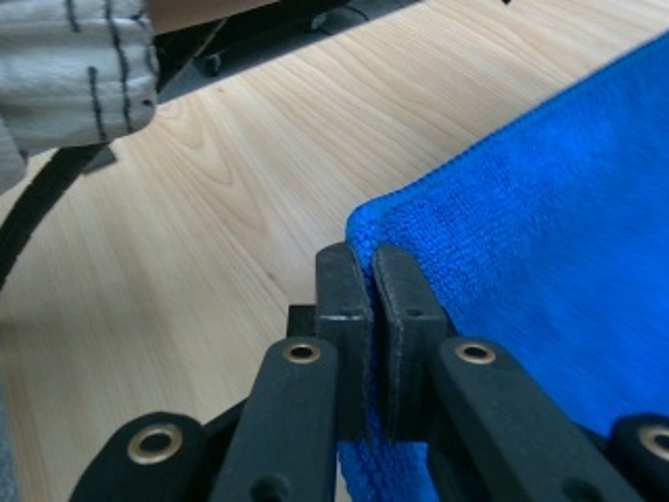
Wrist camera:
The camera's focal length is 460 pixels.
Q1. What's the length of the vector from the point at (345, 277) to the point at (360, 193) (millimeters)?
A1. 147 millimeters

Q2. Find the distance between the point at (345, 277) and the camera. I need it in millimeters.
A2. 92 millimeters

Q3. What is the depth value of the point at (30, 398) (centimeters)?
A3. 17.5 centimeters

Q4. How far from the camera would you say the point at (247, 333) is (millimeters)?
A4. 188 millimeters

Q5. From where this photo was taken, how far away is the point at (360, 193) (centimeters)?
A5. 23.5 centimeters

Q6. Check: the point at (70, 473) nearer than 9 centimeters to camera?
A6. No

